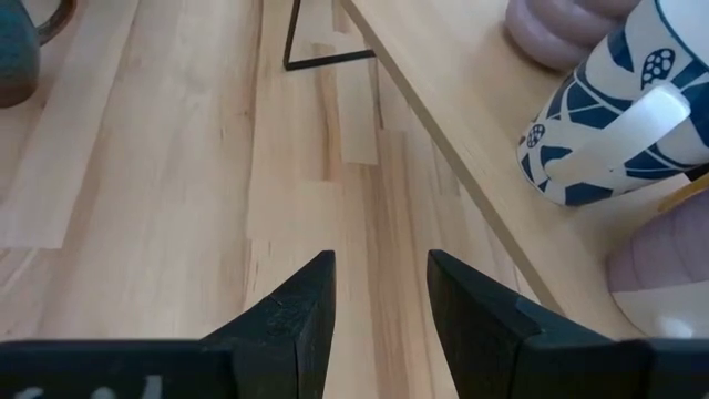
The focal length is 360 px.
Input: If the robot was trying to centre the mug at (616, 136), did its aim overshoot to the left?
Output: yes
Input: Counting everything to the gripper's left as seen by the camera, is the mug one of the things counted?
Output: no
